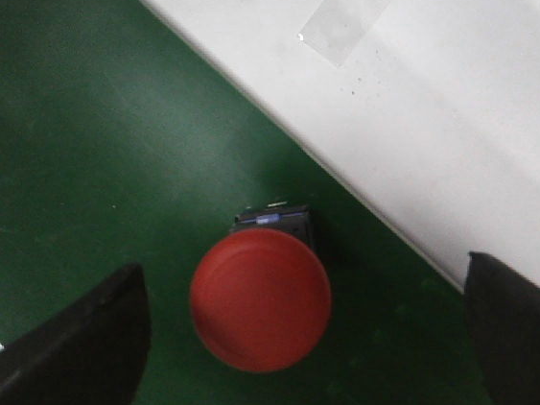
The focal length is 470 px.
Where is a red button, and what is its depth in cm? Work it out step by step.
Location: (260, 287)
Endpoints: (260, 228), (260, 371)
Span in the image = 371 - 228 = 143 px
True span: about 3.6 cm
Distance from the camera = focal length * true span / span in the image = 470 * 3.6 / 143 = 11.8 cm
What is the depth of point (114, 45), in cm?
20.0
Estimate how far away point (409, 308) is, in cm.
19.5
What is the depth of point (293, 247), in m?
0.127
